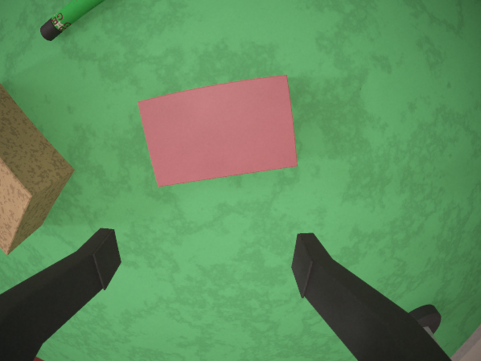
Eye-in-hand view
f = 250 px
offset to the block at column 220, row 130, gripper frame - 0.3 inches right; 2.1 inches up; 1.3 inches forward.
forward distance from fingertips along the gripper's pointing direction to the box at column 0, row 163 - 0.4 inches.
planar gripper move to the box at column 0, row 163 - 5.2 inches left; 1.7 inches up.
left or right from the fingertips to the point at column 433, row 153 - Right.
lateral move to align with the point at column 262, row 88 - 1.1 inches right.
fingertips → the point at column 390, row 114 - 6.1 inches.
